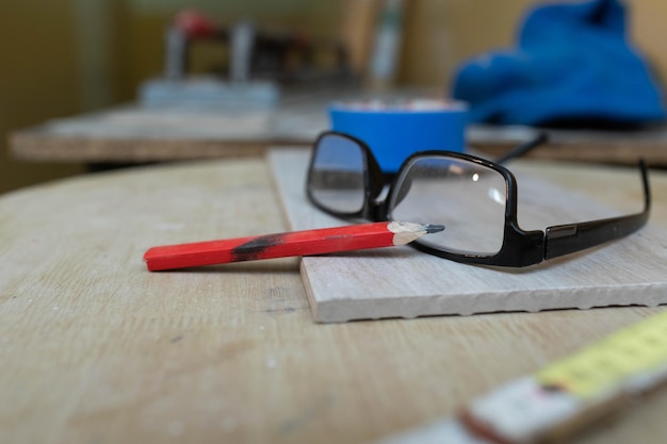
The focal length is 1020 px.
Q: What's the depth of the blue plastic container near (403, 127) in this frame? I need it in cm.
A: Depth: 57 centimetres.
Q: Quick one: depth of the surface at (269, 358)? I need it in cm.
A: It's roughly 36 centimetres from the lens.
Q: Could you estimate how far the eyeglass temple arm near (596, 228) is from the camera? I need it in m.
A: That's 0.43 metres.
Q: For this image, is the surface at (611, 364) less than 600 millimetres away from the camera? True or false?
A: True
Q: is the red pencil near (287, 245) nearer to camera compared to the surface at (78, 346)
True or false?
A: False
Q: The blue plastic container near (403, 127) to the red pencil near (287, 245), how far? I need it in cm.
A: That's roughly 17 centimetres.
